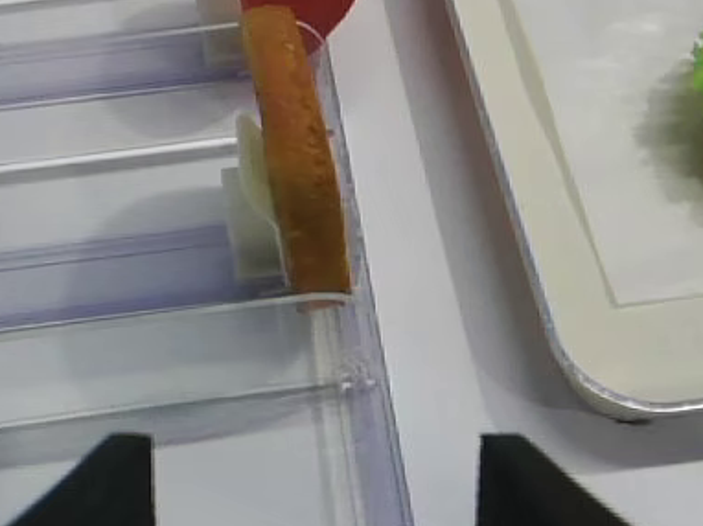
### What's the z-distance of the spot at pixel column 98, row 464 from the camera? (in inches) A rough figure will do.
About 4 in.

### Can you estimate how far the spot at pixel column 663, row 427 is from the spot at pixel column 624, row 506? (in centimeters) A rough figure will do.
Estimated: 3 cm.

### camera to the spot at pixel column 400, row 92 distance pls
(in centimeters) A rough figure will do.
Depth: 39 cm.

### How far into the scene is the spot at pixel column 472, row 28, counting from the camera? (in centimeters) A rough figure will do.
About 41 cm from the camera.

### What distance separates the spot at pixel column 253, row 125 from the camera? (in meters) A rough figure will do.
Somewhere near 0.29 m.

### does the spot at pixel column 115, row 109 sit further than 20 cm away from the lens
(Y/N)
Y

